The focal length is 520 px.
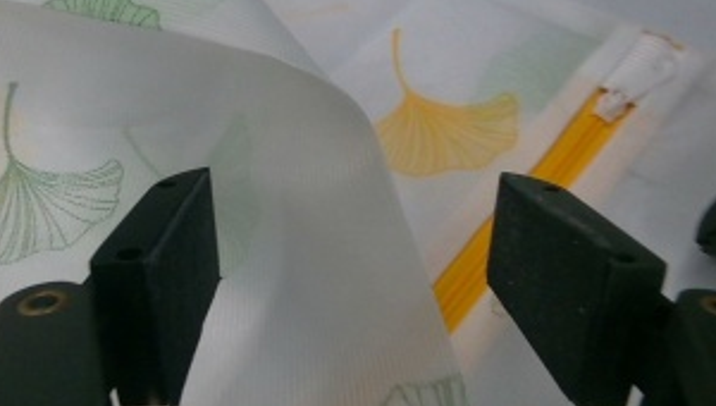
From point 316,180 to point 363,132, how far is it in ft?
0.073

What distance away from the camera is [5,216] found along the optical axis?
145mm

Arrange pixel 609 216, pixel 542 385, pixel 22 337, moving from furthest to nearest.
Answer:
pixel 609 216 > pixel 542 385 > pixel 22 337

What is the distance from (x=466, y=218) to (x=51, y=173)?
125 mm

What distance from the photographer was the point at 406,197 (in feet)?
0.487

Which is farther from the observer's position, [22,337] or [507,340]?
[507,340]

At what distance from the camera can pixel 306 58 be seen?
17.3 centimetres

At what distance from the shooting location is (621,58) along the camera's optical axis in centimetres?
17.9

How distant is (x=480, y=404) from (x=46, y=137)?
152 millimetres

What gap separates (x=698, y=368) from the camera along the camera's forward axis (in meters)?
0.064

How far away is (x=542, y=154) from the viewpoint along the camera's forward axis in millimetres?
157

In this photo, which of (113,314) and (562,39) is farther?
(562,39)

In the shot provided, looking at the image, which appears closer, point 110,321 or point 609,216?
point 110,321

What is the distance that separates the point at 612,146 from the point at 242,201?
0.109 metres

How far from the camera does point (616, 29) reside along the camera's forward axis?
187 millimetres

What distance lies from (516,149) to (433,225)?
38 millimetres

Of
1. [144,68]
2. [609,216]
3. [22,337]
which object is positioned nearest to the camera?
[22,337]

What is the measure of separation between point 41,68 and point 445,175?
0.474ft

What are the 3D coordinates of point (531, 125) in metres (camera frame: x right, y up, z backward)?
(0.053, 0.024, -0.163)

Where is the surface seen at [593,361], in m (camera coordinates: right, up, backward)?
(0.035, -0.024, -0.079)

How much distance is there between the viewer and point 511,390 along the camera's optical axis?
120mm

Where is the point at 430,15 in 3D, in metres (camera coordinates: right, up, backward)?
(0.026, 0.068, -0.192)

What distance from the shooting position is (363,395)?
120 millimetres
